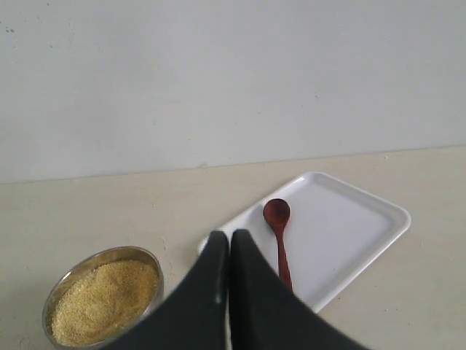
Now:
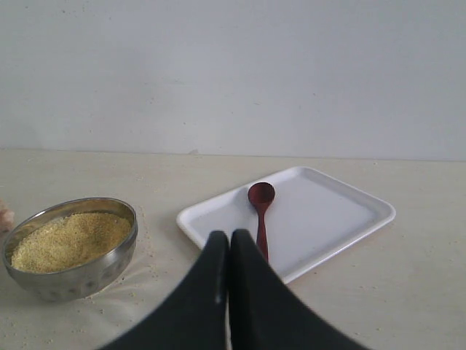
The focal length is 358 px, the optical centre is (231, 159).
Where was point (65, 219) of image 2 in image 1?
[94, 272]
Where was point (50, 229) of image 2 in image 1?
[81, 286]
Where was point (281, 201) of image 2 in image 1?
[297, 216]
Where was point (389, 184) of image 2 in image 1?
[402, 182]
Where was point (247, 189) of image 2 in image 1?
[261, 207]
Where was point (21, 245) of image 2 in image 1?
[58, 309]
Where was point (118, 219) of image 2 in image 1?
[143, 266]
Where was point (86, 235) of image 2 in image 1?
[116, 286]
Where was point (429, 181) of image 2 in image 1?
[442, 174]
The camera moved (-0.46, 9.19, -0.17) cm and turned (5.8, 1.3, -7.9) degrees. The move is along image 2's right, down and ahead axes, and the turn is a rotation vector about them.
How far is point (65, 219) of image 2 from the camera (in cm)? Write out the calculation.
Same point in image 1: (94, 272)
Lens distortion: small
Without the rotation = (94, 272) rotated by (-5.8, -1.3, 7.9) degrees = (62, 293)
Shift in y = 293 - 219 = 74 px
Pixels from centre = 293 - 159 = 134 px
Depth = (focal length × move down - pixels from centre × move ahead) / shift = (358 × 9.19 - 134 × (-0.17)) / 74 = (3290.02 - (-22.78)) / 74 = 3312.8 / 74 = 44.8 cm
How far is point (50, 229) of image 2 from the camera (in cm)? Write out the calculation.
Same point in image 1: (81, 286)
Lens distortion: small
Without the rotation = (81, 286) rotated by (-5.8, -1.3, 7.9) degrees = (46, 306)
Shift in y = 306 - 229 = 77 px
Pixels from centre = 306 - 159 = 147 px
Depth = (focal length × move down - pixels from centre × move ahead) / shift = (358 × 9.19 - 147 × (-0.17)) / 77 = (3290.02 - (-24.99)) / 77 = 3315.01 / 77 = 43.1 cm
